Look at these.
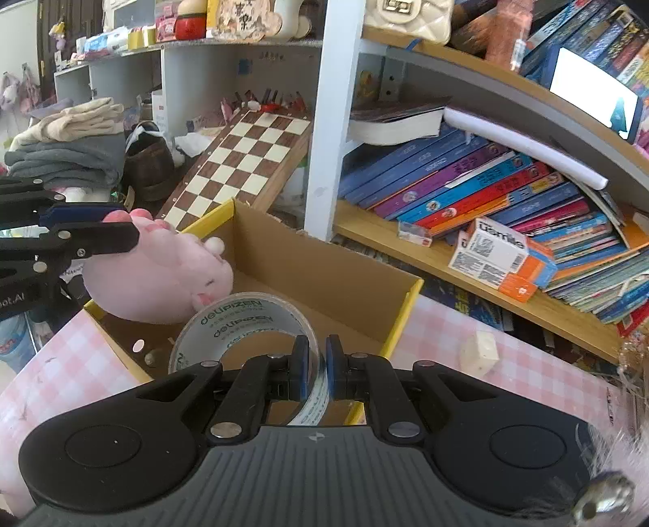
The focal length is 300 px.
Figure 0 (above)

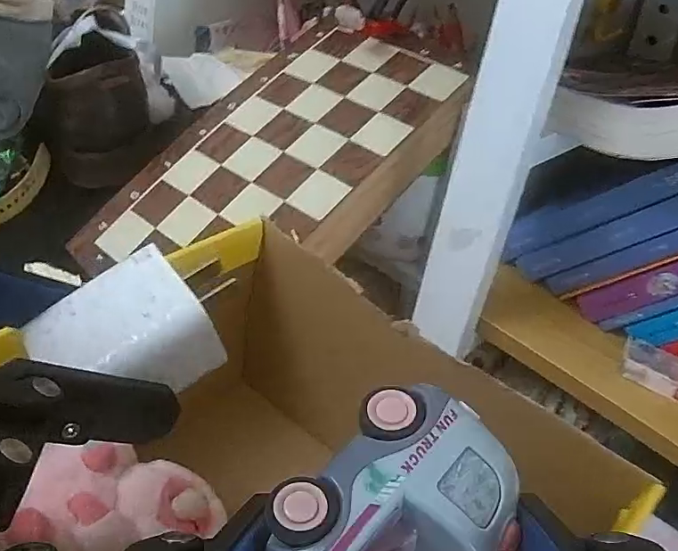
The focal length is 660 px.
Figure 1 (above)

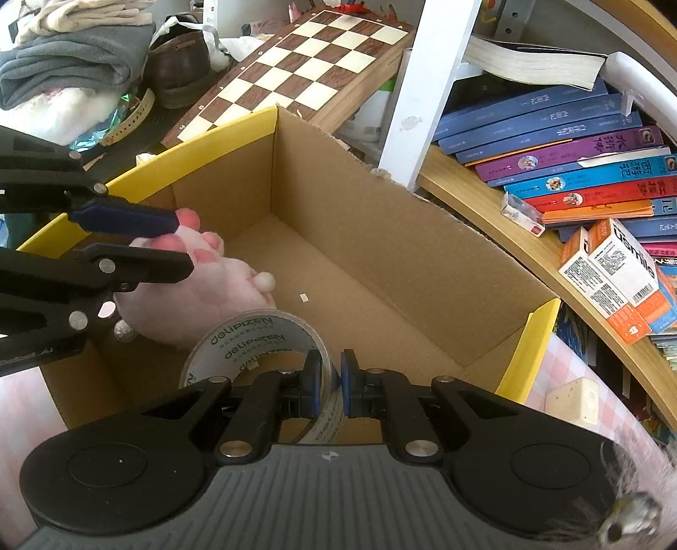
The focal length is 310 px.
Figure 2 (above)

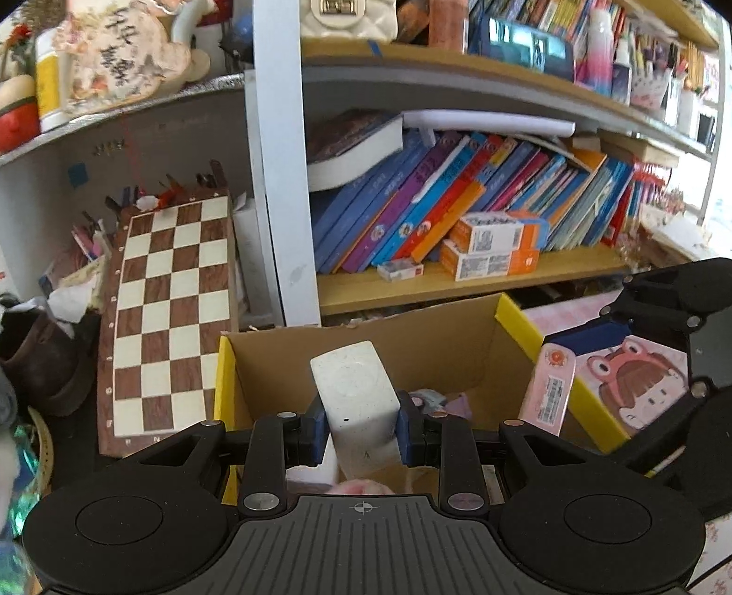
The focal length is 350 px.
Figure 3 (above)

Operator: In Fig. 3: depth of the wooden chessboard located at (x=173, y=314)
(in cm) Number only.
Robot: 29.3
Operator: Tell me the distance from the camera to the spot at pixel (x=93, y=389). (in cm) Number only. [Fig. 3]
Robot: 26.0
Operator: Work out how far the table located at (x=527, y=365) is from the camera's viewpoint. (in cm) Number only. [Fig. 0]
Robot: 35.0
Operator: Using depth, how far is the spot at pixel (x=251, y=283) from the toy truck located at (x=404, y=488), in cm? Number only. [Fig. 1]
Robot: 25.8
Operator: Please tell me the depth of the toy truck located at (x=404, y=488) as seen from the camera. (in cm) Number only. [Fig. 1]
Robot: 11.7
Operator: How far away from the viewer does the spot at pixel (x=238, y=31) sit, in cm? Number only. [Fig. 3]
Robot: 26.4
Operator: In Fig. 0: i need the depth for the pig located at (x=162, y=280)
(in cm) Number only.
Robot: 17.0
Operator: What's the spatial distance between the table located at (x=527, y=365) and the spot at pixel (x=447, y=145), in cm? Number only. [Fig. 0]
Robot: 34.4
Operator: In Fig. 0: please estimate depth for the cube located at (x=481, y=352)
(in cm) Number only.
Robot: 30.5
